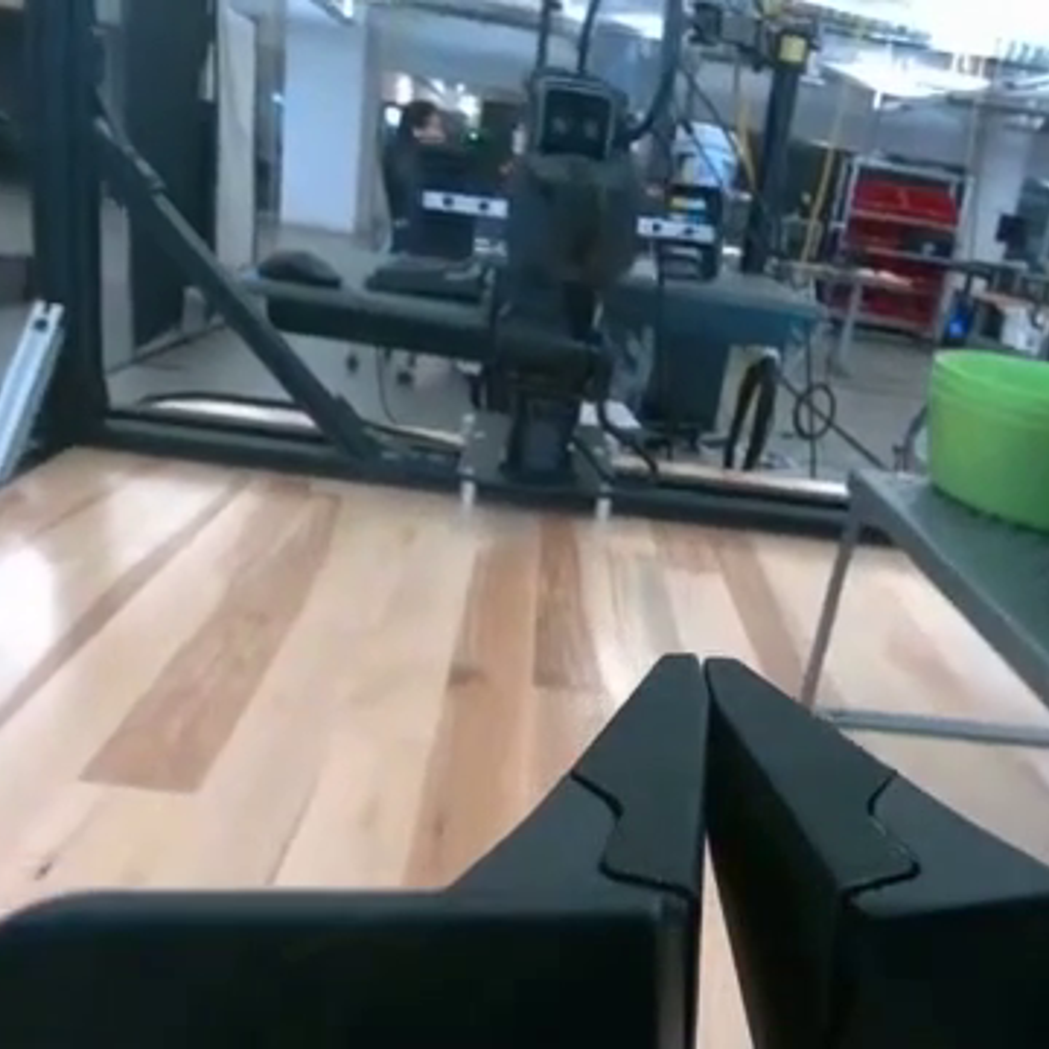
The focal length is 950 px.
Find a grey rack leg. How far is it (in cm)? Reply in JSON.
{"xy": [855, 525], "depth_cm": 46.0}
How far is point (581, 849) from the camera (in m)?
0.06
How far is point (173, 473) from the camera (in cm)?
70.3
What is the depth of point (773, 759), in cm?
7.8
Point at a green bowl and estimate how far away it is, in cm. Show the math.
Position in the image: (998, 450)
Edges: (987, 511), (1010, 412)
Size in the image = √((1010 − 987)² + (511 − 412)²) = 102 px
Physical size ≈ 4.4 cm
Distance = focal length × physical size / size in the image = 950 × 4.4 / 102 = 41.0 cm
